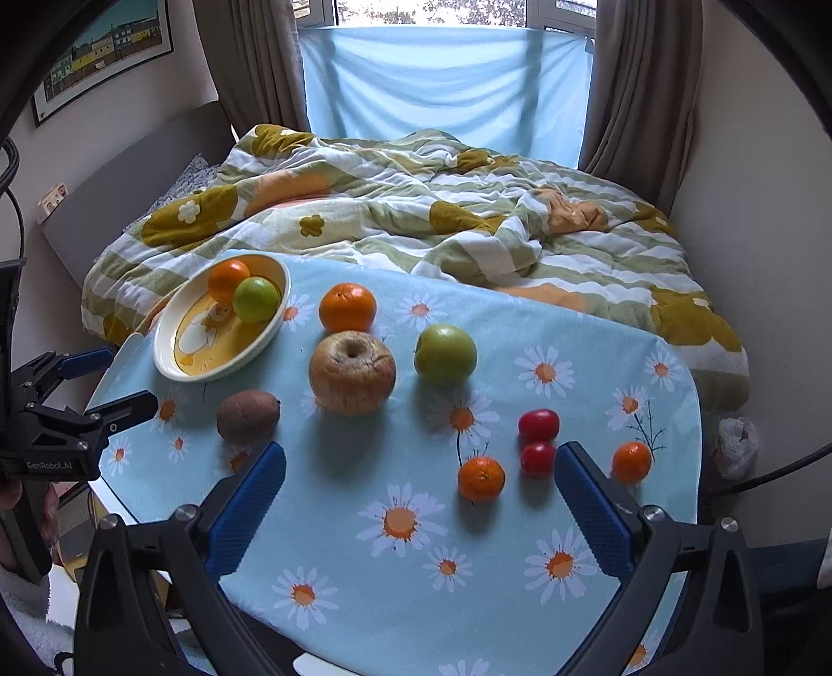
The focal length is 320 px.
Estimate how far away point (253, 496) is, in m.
0.084
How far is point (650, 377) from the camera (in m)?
0.285
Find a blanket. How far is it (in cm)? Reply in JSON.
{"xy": [431, 205], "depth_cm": 71.5}
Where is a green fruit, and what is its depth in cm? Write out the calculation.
Pixel: (446, 350)
Endpoints: (415, 350), (476, 359)
Apparent size = √((476 - 415)² + (359 - 350)²) = 62 px
Real size ≈ 5.2 cm
Depth = focal length × real size / apparent size = 320 × 5.2 / 62 = 26.8 cm
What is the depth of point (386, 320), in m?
0.341
